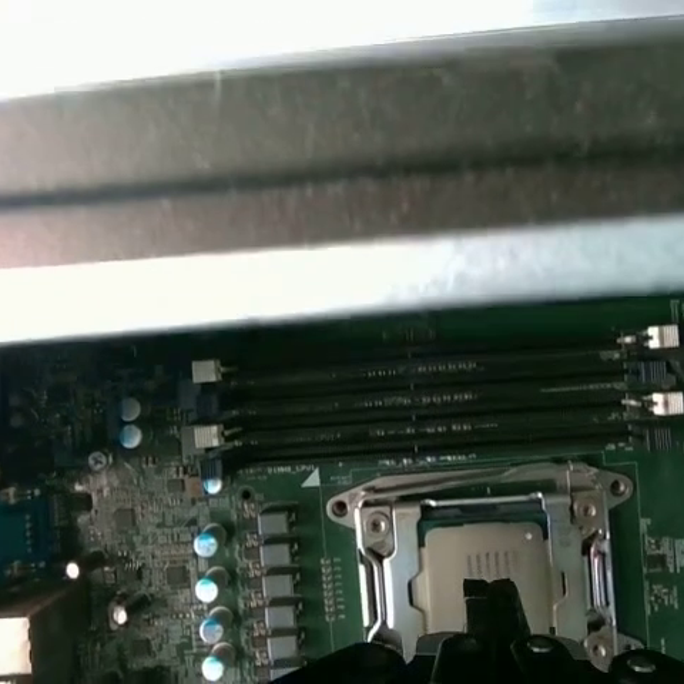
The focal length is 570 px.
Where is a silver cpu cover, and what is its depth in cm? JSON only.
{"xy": [525, 523], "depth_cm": 18.3}
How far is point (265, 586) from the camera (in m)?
0.185
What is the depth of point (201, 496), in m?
0.192
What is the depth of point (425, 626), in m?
0.185
